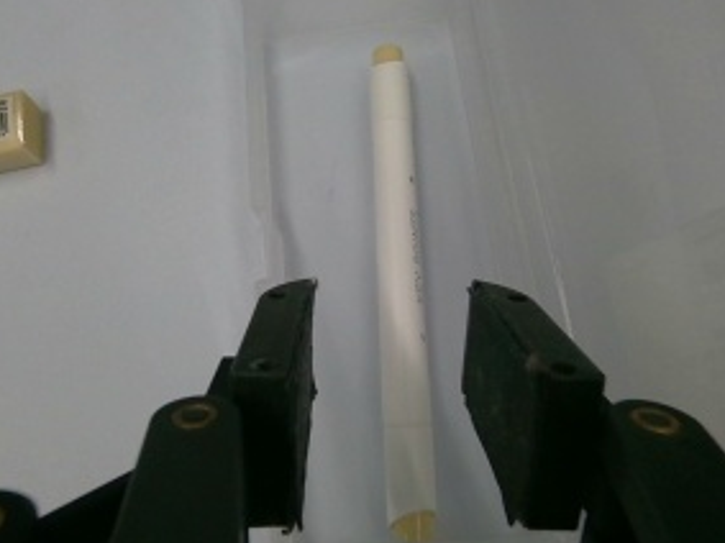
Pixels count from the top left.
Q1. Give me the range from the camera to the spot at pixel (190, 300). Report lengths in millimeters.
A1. 171

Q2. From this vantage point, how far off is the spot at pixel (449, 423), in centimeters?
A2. 15.7

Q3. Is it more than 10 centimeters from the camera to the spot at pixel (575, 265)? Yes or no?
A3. Yes.

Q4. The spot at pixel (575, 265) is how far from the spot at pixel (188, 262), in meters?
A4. 0.119

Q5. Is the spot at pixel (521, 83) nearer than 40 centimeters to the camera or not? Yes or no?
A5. Yes.

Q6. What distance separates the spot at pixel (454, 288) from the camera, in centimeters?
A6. 16.9

